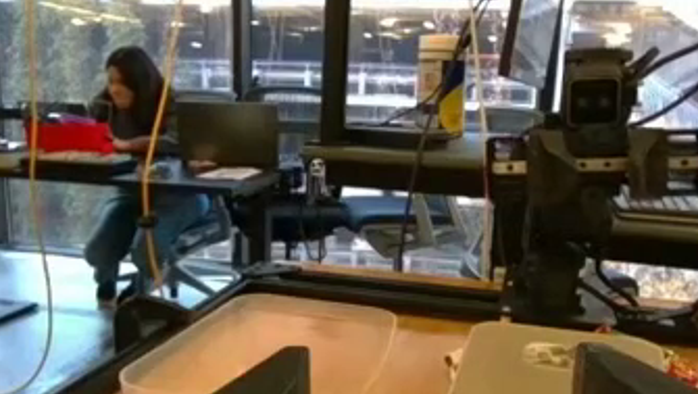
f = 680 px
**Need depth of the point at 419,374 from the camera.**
0.623 meters, roughly.

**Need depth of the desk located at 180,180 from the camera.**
2.086 meters, roughly.

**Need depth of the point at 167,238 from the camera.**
2.558 meters, roughly.

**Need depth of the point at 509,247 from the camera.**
0.737 meters, roughly.

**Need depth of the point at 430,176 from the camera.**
1.149 meters, roughly.

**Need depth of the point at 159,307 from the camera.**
0.674 meters, roughly.

